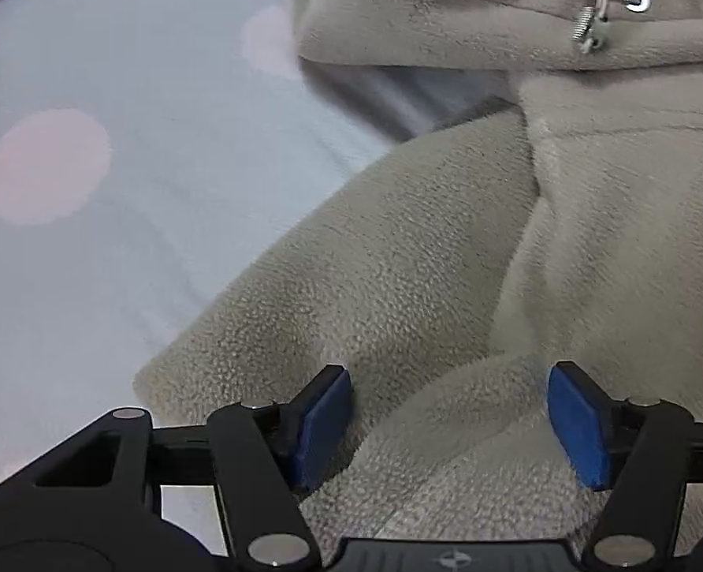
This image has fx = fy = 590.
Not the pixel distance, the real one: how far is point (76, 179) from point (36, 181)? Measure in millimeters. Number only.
23
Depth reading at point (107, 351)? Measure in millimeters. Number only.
201
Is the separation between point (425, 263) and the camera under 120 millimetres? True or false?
false
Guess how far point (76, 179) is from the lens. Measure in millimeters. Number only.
237
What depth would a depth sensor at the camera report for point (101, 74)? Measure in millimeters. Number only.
265
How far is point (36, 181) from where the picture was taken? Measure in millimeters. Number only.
238
